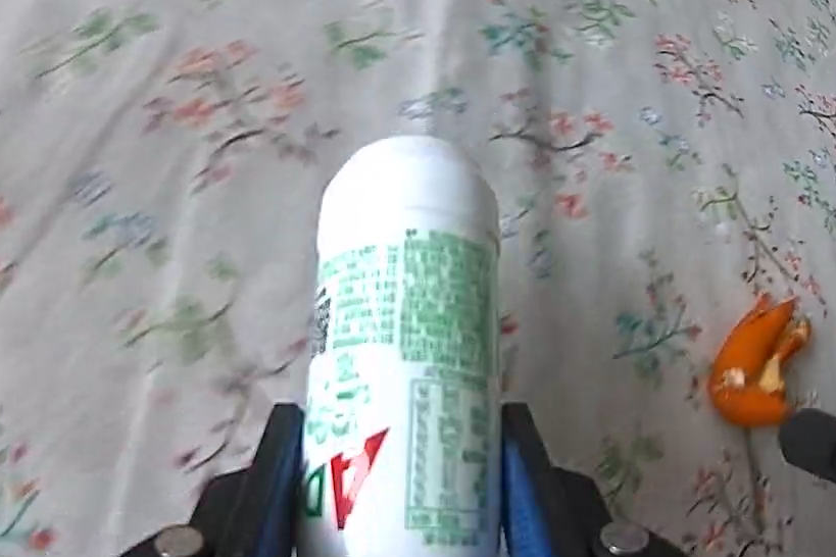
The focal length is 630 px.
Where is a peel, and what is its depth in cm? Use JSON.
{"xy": [756, 363], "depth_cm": 19.1}
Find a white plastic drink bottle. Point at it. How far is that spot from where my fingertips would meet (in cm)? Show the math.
Where the fingertips would meet: pixel (396, 430), depth ≈ 13.1 cm
White plastic drink bottle: pixel (405, 358), depth ≈ 10.2 cm
Ahead = object depth - fingertip depth = 10.2 - 13.1 = -2.9 cm
Right of the fingertips ≈ 0.2 cm
Down from the fingertips ≈ -2.0 cm
Distance = √(ahead² + right² + down²) = √((-2.9)² + 0.2² + (-2.0)²) = 3.5 cm
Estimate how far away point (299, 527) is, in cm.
9.5
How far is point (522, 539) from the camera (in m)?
0.087
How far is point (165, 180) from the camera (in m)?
0.167
